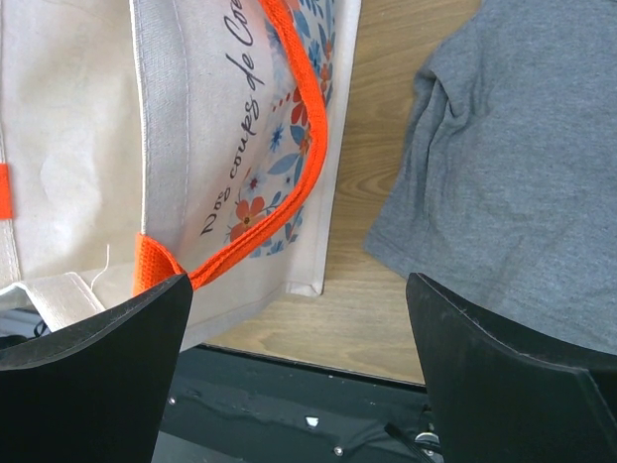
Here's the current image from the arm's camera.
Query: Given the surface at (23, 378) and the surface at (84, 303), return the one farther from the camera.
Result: surface at (84, 303)
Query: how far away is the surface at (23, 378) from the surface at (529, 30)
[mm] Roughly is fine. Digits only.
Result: 353
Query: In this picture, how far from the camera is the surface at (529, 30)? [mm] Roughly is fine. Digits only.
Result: 286
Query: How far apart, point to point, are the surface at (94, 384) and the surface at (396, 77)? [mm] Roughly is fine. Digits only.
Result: 356
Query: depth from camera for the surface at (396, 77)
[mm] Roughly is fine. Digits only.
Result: 365
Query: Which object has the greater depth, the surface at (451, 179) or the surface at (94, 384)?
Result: surface at (451, 179)
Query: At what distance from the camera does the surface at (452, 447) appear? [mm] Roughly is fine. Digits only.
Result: 102
